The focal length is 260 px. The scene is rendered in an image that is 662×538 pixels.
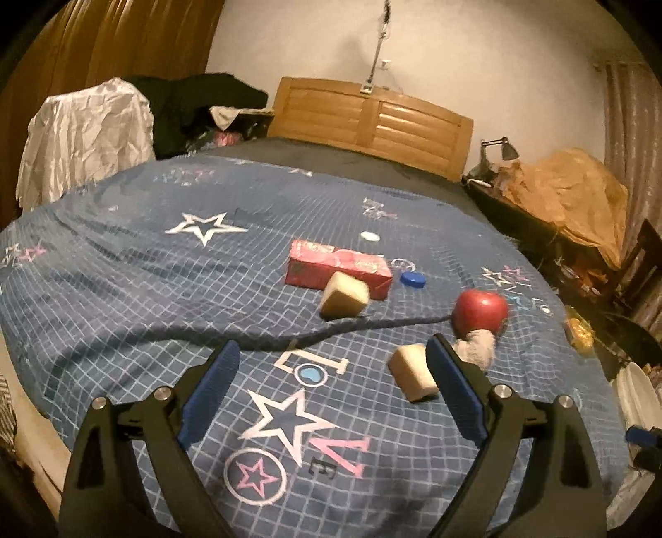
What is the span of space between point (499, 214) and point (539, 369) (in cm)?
121.5

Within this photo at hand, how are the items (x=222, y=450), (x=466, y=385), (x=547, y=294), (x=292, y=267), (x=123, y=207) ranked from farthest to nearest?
(x=547, y=294) > (x=123, y=207) > (x=292, y=267) > (x=222, y=450) > (x=466, y=385)

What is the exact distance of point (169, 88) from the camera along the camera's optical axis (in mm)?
1092

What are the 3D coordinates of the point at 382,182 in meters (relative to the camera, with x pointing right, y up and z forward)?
(0.208, 0.388, 1.023)

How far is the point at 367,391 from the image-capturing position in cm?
20.3

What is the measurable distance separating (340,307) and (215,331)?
0.13m

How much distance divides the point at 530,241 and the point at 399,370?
139.6cm

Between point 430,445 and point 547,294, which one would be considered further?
point 547,294

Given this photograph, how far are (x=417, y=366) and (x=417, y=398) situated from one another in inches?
1.16

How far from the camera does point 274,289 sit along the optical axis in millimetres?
289

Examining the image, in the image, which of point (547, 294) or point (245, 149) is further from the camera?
point (245, 149)

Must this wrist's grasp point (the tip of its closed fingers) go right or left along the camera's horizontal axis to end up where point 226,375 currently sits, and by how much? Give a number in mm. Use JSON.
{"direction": "left", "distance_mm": 44}

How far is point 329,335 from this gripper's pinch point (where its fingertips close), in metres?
0.12

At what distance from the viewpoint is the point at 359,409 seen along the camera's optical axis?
18.1 centimetres

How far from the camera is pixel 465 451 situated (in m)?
0.14

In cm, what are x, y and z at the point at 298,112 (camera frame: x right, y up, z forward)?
(-26.0, 120.5, 161.0)

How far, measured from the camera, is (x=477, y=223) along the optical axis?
29.90 inches

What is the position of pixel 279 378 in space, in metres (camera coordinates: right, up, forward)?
(-0.045, -0.086, 0.193)

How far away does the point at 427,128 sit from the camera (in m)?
1.49

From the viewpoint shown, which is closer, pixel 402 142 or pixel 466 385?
pixel 466 385

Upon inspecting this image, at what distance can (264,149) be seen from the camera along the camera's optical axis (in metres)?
1.22

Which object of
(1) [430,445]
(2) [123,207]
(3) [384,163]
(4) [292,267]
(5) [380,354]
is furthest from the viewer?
(3) [384,163]

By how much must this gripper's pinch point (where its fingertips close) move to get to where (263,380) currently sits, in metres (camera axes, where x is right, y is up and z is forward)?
(-0.056, -0.051, 0.055)

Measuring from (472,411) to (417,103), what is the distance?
1.92 meters

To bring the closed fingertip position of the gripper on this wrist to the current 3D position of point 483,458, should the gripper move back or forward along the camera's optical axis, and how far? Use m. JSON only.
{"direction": "back", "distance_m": 0.088}

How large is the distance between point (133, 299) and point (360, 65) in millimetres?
1977

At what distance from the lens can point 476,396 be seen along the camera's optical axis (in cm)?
6.7
